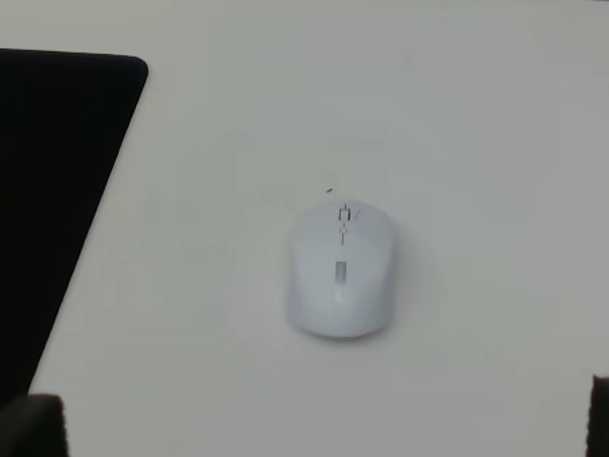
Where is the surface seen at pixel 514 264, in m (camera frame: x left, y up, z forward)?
(-0.121, -0.021, 0.470)

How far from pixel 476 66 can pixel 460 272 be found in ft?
0.634

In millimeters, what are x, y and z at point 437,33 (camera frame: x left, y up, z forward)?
(-101, 149, 622)

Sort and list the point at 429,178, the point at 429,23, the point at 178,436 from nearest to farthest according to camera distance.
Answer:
the point at 178,436 → the point at 429,178 → the point at 429,23

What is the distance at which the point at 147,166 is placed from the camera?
1.761ft

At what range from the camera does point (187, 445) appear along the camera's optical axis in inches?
15.87

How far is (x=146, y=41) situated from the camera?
630 mm

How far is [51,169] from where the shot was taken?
53.6 centimetres

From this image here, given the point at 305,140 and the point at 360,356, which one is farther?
the point at 305,140

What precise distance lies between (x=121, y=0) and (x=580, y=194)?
39.6 cm

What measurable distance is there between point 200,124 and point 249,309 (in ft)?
0.538

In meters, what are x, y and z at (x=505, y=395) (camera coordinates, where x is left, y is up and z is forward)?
(-0.102, -0.085, 0.415)

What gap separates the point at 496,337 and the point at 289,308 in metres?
0.114

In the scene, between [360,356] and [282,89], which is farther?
[282,89]

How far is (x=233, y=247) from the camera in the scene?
48.8 cm

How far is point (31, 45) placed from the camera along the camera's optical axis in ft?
2.072

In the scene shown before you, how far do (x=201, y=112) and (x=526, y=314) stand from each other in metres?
0.263

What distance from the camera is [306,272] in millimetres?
450

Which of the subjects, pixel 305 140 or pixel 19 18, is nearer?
pixel 305 140

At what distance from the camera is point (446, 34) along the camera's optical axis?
0.621m

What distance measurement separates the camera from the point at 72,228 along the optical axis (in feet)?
1.642

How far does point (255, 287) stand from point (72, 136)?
0.186 m

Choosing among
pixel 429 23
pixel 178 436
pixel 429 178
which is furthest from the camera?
pixel 429 23
